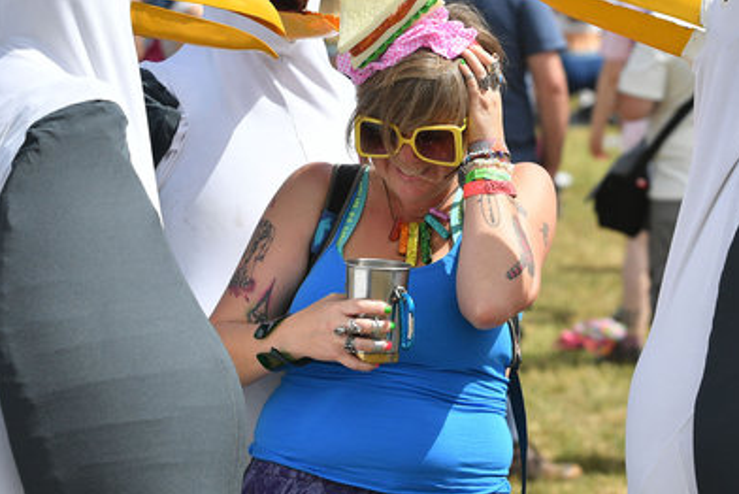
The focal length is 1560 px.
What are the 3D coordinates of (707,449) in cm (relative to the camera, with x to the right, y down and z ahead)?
(56, 33, 255)

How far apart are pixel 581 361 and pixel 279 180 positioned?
3.93 metres

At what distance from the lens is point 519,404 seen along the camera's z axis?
300 centimetres

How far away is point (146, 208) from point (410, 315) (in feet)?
1.59

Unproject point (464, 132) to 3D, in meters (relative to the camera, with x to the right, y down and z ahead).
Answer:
(0.17, -0.21, 2.81)

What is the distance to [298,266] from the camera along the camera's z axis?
295 centimetres

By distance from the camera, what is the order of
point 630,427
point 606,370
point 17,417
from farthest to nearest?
point 606,370 > point 630,427 > point 17,417

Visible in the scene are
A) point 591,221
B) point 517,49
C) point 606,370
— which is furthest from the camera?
point 591,221

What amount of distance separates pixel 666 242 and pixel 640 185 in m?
0.24

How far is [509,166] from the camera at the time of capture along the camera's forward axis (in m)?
2.85

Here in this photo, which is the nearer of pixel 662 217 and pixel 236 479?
pixel 236 479

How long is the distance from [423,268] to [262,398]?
1.97 ft

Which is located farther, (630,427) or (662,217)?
(662,217)

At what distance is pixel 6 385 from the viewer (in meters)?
2.39

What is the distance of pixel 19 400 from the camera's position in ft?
7.83

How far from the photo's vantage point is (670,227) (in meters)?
6.04

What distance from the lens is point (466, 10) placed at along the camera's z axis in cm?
296

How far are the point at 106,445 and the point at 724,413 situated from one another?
990 millimetres

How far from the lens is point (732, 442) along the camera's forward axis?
2516 millimetres

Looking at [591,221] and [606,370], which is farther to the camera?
[591,221]

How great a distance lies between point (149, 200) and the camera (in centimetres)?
259

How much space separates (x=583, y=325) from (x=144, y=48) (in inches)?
97.0

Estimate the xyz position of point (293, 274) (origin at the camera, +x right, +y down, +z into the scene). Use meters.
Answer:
(-0.14, 0.05, 2.94)
